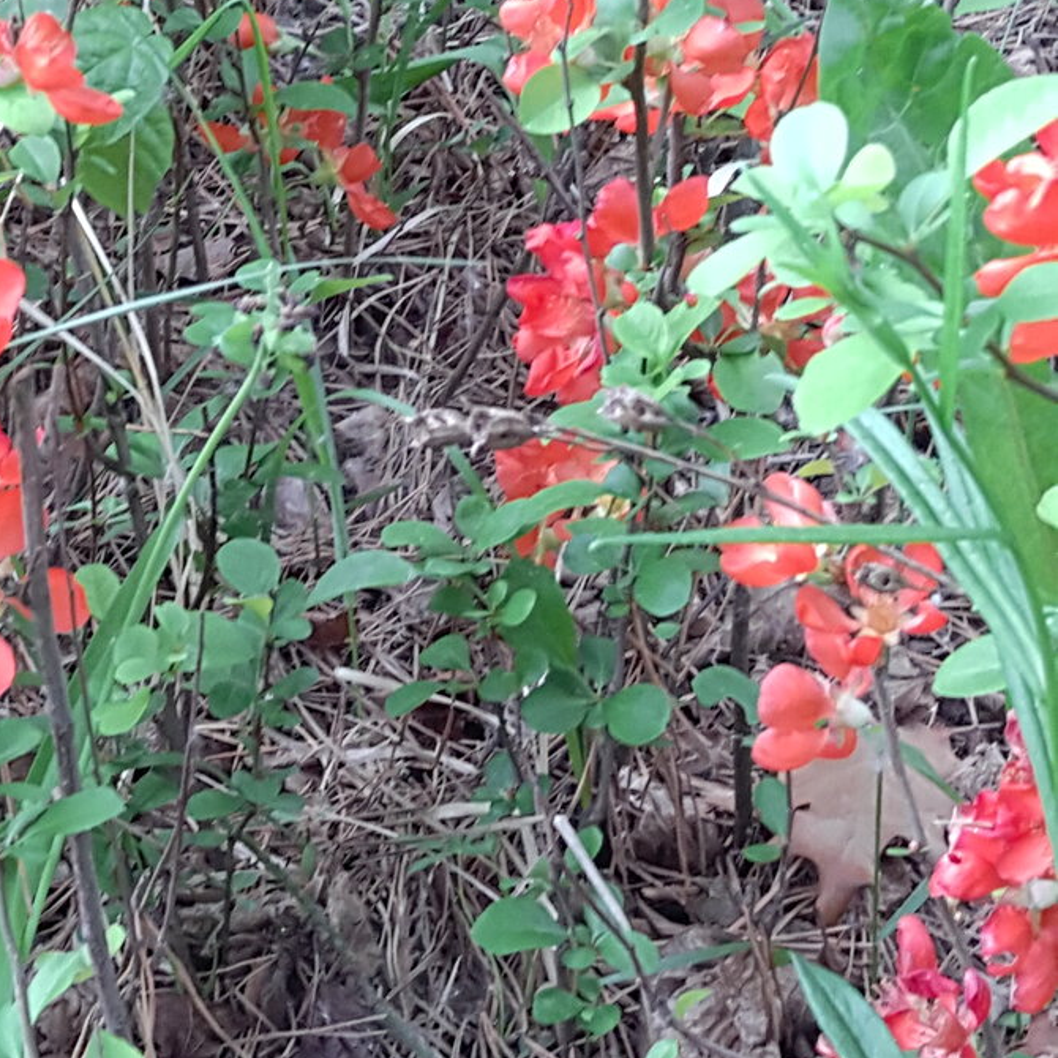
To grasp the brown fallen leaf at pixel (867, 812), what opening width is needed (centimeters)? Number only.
5.6

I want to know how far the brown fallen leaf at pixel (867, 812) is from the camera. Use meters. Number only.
0.988

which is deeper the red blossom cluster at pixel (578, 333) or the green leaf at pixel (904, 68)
red blossom cluster

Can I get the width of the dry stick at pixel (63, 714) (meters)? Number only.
0.006

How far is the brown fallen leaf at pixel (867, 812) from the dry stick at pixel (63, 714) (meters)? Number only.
0.359

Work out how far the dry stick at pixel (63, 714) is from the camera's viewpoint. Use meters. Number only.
0.767

